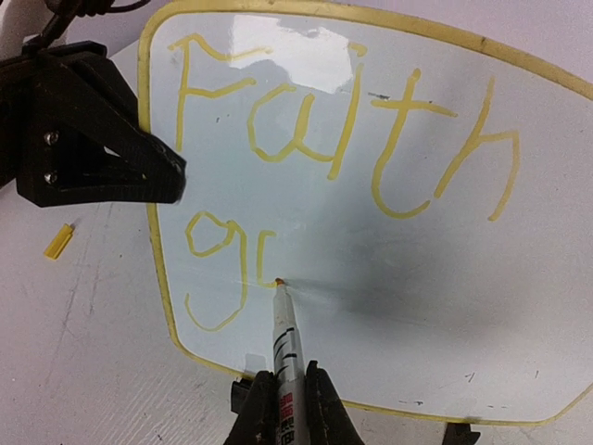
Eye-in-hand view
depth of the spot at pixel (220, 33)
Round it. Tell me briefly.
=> Roughly 10 cm.
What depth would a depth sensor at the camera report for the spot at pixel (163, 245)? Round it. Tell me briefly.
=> The camera is 16 cm from the spot at pixel (163, 245).
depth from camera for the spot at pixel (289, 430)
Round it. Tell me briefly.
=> Estimated at 7 cm.
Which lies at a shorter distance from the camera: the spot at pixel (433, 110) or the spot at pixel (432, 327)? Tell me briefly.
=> It looks like the spot at pixel (433, 110) is nearer.
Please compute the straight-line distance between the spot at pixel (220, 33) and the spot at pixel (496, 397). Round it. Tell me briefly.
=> Best guess: 25 cm.
